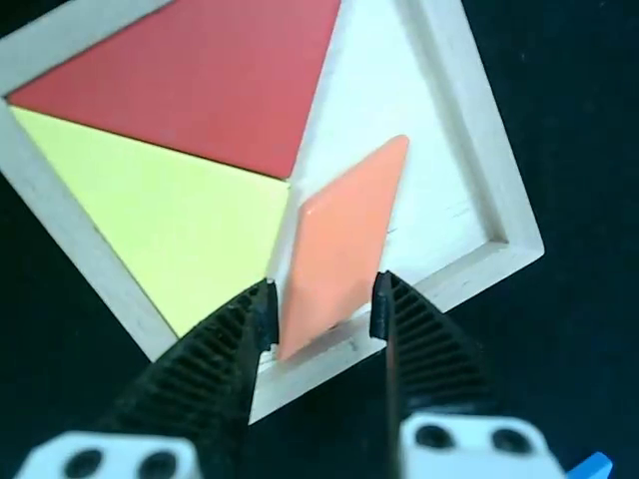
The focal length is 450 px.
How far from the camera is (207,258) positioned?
130mm

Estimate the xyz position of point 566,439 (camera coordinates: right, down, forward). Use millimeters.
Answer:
(104, 85, 187)

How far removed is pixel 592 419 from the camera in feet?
0.615

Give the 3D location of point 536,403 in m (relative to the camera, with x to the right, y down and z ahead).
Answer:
(0.087, 0.067, 0.178)

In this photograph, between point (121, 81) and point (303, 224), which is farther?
point (303, 224)

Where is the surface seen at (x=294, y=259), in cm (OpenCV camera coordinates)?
(-0.6, 0.8, 13.8)

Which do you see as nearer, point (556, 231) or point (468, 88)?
point (468, 88)

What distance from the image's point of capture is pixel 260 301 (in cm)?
11.6

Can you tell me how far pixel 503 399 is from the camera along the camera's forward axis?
86 mm

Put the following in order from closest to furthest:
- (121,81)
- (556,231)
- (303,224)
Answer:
(121,81)
(303,224)
(556,231)

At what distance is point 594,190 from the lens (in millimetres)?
155

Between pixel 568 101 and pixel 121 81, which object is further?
pixel 568 101

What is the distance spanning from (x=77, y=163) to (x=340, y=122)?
0.231ft

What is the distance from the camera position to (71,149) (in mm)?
115

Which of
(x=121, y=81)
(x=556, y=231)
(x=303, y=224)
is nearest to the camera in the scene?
(x=121, y=81)

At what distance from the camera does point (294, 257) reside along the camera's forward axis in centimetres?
13.8

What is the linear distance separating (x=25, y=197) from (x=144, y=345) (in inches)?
2.03

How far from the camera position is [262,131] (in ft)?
0.402

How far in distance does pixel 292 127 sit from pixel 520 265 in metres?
0.090

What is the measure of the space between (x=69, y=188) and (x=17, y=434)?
81 mm

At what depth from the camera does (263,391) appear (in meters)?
0.146

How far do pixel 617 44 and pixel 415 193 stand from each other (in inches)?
3.11

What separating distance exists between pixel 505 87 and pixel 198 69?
90 mm
